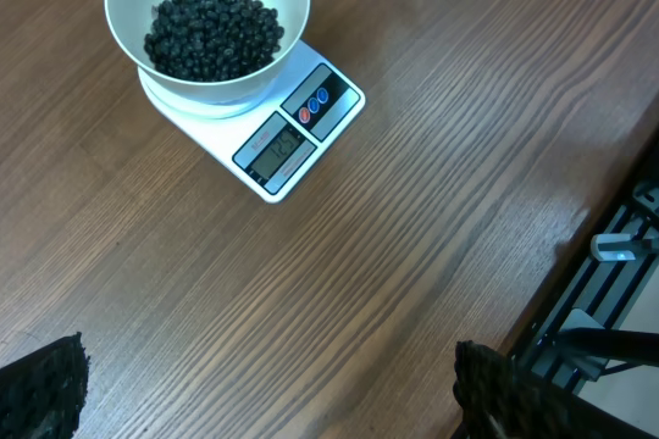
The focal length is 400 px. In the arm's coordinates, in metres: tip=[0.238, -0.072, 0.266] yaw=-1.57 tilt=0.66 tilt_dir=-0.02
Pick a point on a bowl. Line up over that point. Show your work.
Bowl: pixel (203, 93)
Where the gripper would land: (273, 318)
Gap right in the picture ≈ -0.060 m
Gap up in the picture ≈ 0.178 m
Picture right, in the arm's axes = (cos(yaw), sin(yaw)) = (cos(-1.57), sin(-1.57)) = (0.001, -1.000)
Picture up, in the arm's axes = (-sin(yaw), cos(yaw)) = (1.000, 0.001)
Move = gap right × picture right + gap up × picture up = -0.060 × (0.001, -1.000) + 0.178 × (1.000, 0.001) = (0.178, 0.060) m
New position = tip + move = (0.238, -0.072) + (0.178, 0.060) = (0.416, -0.012) m
Length of the move = √(0.178² + 0.060²) = 0.188 m
Lined up already (within 0.02 m)? 0.188 ≥ 0.02, so no
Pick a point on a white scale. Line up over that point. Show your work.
White scale: pixel (266, 134)
Where the gripper would land: (273, 318)
Gap right in the picture ≈ -0.009 m
Gap up in the picture ≈ 0.173 m
Picture right, in the arm's axes = (cos(yaw), sin(yaw)) = (cos(-1.57), sin(-1.57)) = (0.001, -1.000)
Picture up, in the arm's axes = (-sin(yaw), cos(yaw)) = (1.000, 0.001)
Move = gap right × picture right + gap up × picture up = -0.009 × (0.001, -1.000) + 0.173 × (1.000, 0.001) = (0.173, 0.009) m
New position = tip + move = (0.238, -0.072) + (0.173, 0.009) = (0.411, -0.063) m
Length of the move = √(0.173² + 0.009²) = 0.173 m
Lined up already (within 0.02 m)? 0.173 ≥ 0.02, so no
